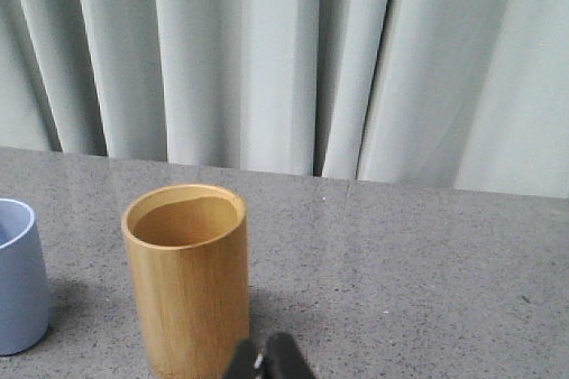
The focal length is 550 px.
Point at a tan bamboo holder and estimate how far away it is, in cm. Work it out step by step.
Location: (186, 229)
Endpoints: (134, 288), (247, 286)
Apparent size = sqrt((247 - 134)^2 + (288 - 286)^2) = 113 px
True size ≈ 7.5 cm
Depth = focal length * true size / apparent size = 550 * 7.5 / 113 = 36.5 cm
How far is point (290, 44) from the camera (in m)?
0.597
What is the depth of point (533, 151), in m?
0.621
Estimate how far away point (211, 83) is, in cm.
66.5
